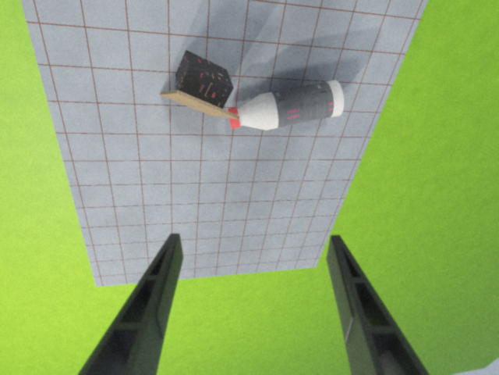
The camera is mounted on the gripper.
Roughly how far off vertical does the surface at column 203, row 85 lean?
approx. 90 deg
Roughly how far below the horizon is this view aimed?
approx. 48 deg
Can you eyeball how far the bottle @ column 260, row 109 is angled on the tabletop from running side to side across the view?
approx. 6 deg
